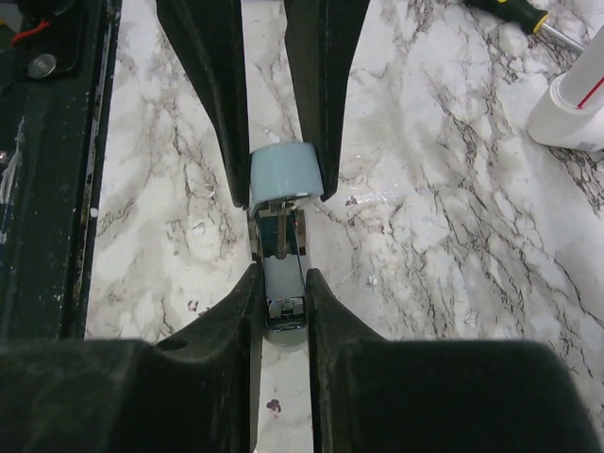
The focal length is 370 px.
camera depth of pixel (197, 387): 1.8in.
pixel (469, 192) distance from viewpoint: 10.7in.
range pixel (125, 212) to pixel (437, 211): 9.8in.
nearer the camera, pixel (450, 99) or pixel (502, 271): Pixel (502, 271).
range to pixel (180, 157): 12.4in.
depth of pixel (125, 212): 12.0in.
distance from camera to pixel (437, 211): 10.7in.
